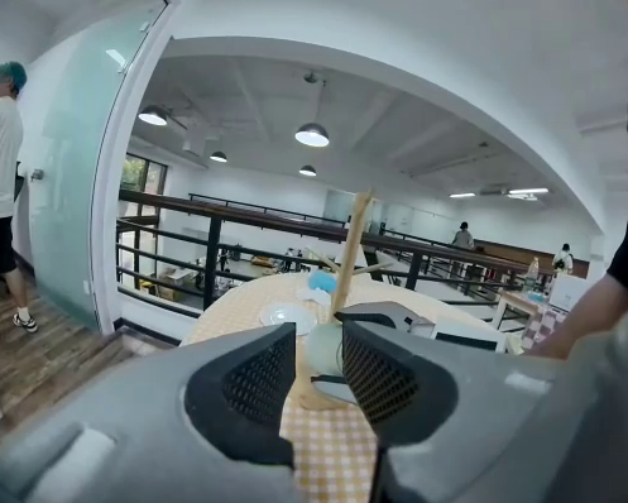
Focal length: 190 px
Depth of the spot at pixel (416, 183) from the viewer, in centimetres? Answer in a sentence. From the lens, the spot at pixel (416, 183) is about 589.3cm away.
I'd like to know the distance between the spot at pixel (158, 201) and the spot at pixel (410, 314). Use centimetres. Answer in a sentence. The real-world distance between the spot at pixel (158, 201) and the spot at pixel (410, 314) is approximately 144.2cm.
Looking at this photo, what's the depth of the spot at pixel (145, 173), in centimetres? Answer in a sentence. Looking through the camera, the spot at pixel (145, 173) is about 423.5cm away.
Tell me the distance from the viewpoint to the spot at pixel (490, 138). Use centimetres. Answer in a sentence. The z-distance from the camera to the spot at pixel (490, 138) is 279.1cm.
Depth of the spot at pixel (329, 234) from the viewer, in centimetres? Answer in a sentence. Relative to the camera, the spot at pixel (329, 234) sits at a depth of 113.5cm.
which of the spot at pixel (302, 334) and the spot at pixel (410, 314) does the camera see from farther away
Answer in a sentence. Comparing the spot at pixel (302, 334) with the spot at pixel (410, 314), the object at greater depth is the spot at pixel (302, 334).
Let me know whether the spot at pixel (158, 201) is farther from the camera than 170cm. no
